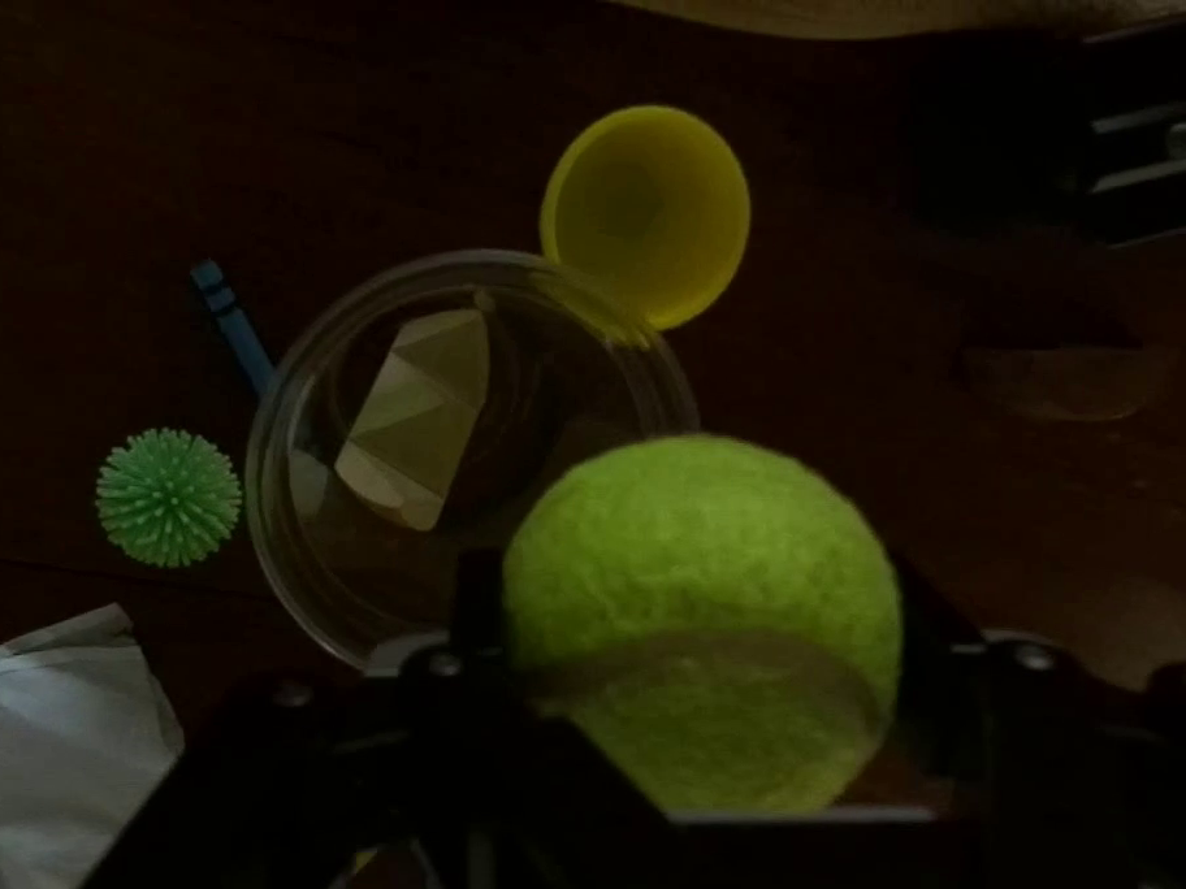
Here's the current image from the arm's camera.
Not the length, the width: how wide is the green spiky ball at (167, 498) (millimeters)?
38 mm.
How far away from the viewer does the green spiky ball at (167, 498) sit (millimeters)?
271 mm.
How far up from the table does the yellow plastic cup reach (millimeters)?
31 mm.
